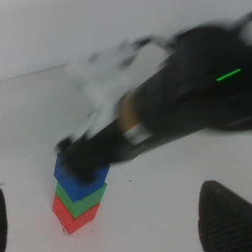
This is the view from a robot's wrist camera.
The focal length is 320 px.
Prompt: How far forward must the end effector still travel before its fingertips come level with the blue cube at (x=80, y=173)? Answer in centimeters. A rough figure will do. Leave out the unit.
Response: 22

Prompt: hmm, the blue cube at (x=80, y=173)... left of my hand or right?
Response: left

